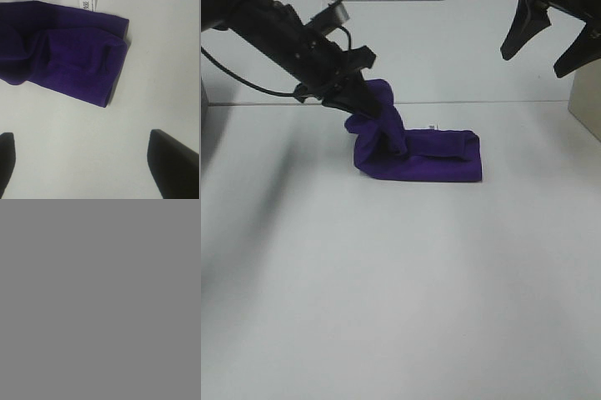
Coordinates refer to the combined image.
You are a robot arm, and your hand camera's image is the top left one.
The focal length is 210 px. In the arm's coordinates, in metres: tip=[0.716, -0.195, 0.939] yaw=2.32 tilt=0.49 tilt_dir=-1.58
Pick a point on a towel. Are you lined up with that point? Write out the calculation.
Towel: pixel (51, 54)
Where the gripper would land: (123, 110)
Offset right in the image ≈ -0.109 m
Offset up in the image ≈ 0.082 m
Image right, in the arm's axes = (cos(yaw), sin(yaw)) = (cos(2.32), sin(2.32)) = (-0.681, 0.732)
Image up, in the arm's axes = (-sin(yaw), cos(yaw)) = (-0.732, -0.681)
Move = offset right × image right + offset up × image up = -0.109 × (-0.681, 0.732) + 0.082 × (-0.732, -0.681) = (0.014, -0.136) m
Target = tip + move = (0.716, -0.195) + (0.014, -0.136) = (0.730, -0.331) m
Length of the move = √(0.014² + (-0.136)²) = 0.137 m
Lined up (within 0.02 m)? 0.137 ≥ 0.02, so no
